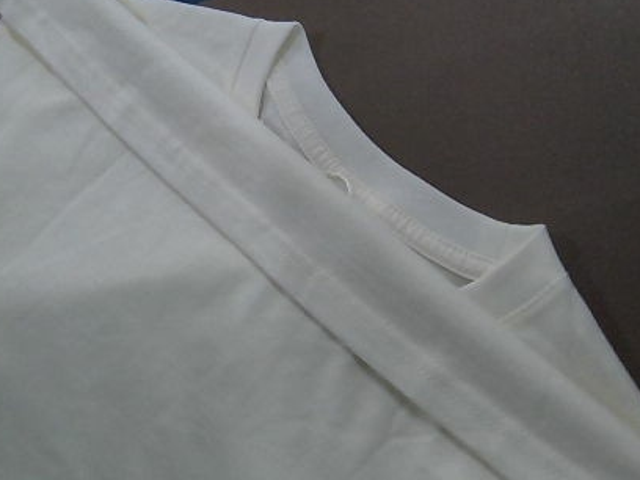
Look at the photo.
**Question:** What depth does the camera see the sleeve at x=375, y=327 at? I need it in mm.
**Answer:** Looks like 318 mm.

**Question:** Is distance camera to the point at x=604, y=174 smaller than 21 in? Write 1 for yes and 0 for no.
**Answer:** 1

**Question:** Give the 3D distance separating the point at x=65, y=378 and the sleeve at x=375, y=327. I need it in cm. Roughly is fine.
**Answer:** I get 17 cm.

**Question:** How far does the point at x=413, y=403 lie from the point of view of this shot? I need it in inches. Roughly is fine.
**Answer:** Looks like 12 in.

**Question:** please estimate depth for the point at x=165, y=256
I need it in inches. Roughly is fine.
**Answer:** Somewhere near 14 in.

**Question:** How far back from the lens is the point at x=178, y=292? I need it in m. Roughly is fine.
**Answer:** It's roughly 0.35 m from the lens.

